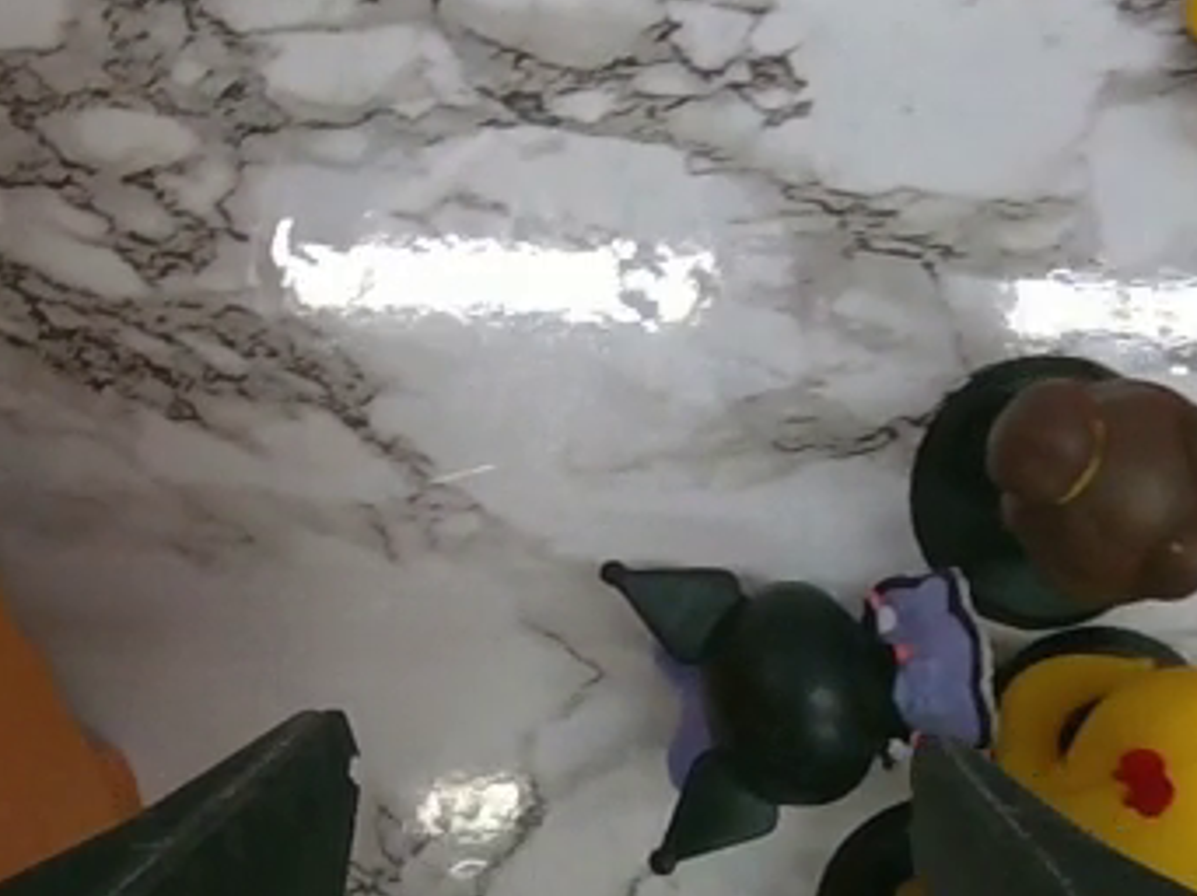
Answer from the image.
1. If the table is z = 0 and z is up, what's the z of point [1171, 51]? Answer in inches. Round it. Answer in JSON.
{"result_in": 0}
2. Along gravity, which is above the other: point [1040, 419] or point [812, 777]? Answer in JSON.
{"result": "point [1040, 419]"}
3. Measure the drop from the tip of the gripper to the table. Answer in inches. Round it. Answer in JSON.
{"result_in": 4}
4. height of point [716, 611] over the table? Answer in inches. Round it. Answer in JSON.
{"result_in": 1}
